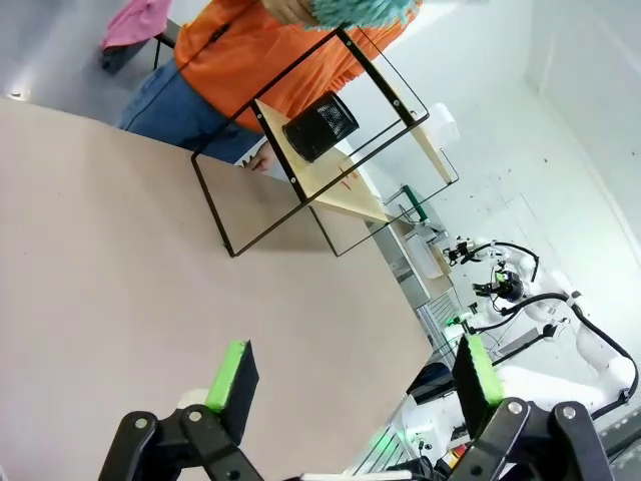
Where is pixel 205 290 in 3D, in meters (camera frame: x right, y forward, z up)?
(-0.156, 0.473, -0.059)

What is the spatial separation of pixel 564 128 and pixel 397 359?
139.62 inches

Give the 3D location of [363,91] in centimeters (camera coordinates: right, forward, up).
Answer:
(32.2, 261.3, 118.4)

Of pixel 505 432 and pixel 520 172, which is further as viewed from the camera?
pixel 520 172

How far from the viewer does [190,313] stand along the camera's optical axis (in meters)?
0.429

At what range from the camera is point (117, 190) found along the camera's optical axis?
423mm

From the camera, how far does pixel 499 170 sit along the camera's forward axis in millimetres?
3453

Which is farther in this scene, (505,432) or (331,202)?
(331,202)

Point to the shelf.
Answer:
(332,190)

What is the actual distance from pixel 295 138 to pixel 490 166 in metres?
3.528

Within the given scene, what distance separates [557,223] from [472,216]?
930mm

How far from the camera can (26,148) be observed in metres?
0.315

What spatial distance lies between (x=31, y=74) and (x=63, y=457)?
5.613 ft

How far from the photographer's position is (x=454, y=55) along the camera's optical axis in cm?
249.7

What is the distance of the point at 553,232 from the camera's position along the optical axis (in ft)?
10.448

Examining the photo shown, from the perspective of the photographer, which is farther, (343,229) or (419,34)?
(419,34)

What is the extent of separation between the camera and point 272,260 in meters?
0.657

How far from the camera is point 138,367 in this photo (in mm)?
324
